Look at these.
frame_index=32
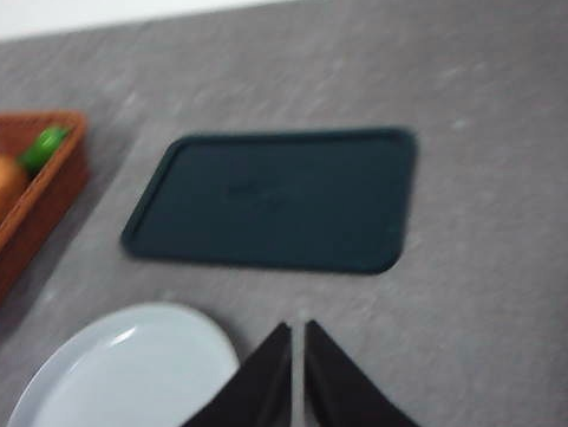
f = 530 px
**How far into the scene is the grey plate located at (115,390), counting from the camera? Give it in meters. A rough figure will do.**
0.41 m

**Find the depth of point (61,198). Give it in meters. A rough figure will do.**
0.56 m

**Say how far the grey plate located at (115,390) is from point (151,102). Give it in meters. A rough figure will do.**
0.38 m

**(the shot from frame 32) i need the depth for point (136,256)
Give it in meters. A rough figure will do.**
0.50 m

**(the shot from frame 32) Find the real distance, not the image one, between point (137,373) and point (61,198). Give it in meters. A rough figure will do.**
0.23 m

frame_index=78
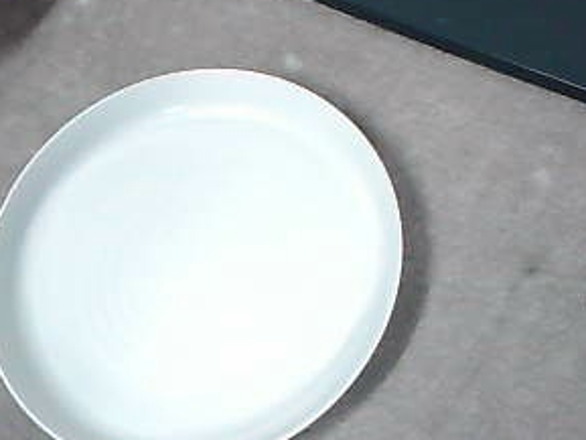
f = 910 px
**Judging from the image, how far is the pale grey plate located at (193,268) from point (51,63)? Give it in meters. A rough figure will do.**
0.15 m

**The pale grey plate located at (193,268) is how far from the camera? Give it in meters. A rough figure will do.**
0.40 m

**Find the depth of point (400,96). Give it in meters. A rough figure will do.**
0.42 m

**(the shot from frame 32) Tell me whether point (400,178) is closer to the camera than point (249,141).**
Yes

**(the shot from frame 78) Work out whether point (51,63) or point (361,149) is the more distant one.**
Point (51,63)

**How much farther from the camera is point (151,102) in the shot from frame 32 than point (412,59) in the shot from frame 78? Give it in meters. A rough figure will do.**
0.24 m

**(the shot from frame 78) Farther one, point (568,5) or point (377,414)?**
Point (568,5)

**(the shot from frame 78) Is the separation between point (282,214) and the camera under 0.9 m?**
Yes

